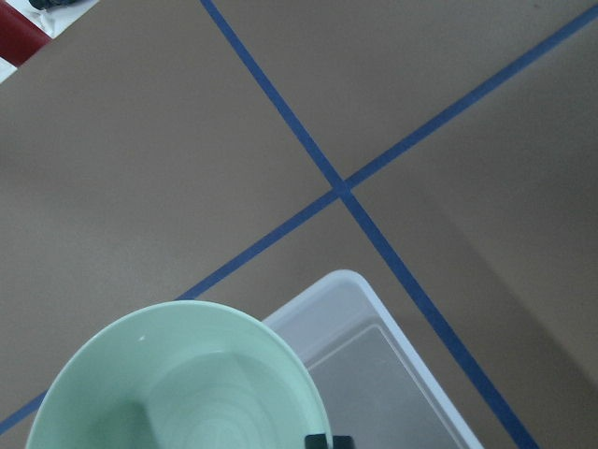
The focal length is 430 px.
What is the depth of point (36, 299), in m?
0.414
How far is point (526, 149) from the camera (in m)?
0.305
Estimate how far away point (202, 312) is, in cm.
19.5
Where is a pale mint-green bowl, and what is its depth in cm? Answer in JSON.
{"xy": [183, 374], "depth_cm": 21.8}
